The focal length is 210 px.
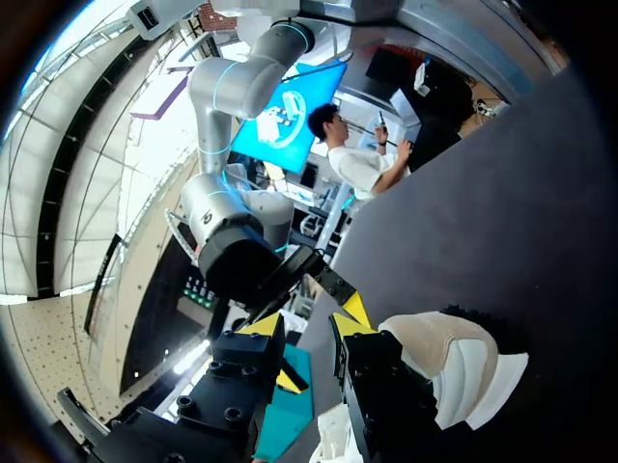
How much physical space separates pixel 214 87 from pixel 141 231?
5.509 m

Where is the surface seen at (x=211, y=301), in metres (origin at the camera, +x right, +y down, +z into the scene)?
(-2.707, 1.858, 5.168)

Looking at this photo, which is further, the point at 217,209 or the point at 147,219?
the point at 147,219

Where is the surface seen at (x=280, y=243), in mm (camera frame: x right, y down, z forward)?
(-51, 14, 388)

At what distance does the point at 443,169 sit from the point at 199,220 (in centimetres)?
42.1

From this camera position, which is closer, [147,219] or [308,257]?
[308,257]

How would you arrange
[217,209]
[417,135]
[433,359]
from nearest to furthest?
[433,359], [217,209], [417,135]

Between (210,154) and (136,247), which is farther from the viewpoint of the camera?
(136,247)

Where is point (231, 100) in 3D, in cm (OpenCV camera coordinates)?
(-14.9, -26.6, 31.7)

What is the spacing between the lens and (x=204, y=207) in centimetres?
26.6

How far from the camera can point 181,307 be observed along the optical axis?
5.002 meters

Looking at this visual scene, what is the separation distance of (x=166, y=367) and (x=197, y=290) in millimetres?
2677

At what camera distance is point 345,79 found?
129.1cm

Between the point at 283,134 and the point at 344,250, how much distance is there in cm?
107.8

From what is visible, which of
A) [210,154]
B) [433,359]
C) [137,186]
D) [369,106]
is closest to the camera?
[433,359]

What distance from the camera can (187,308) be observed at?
198.04 inches

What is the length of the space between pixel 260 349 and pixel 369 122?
276.3 cm

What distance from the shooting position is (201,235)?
25.1 cm

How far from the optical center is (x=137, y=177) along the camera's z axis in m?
3.439

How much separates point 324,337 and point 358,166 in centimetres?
88.2

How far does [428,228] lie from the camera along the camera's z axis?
0.306 meters

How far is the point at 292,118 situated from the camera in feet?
4.603

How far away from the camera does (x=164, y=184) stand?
427.4cm
